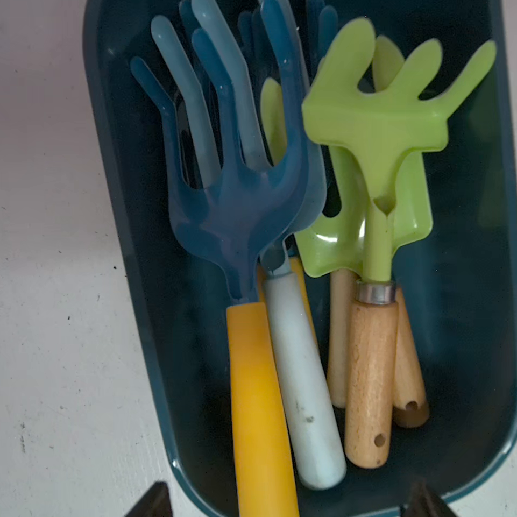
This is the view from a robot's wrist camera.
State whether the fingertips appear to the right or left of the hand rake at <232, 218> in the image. Right
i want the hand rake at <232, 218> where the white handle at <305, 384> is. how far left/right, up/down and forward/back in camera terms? Right 1.3 inches; down 2.8 inches; forward 0.6 inches
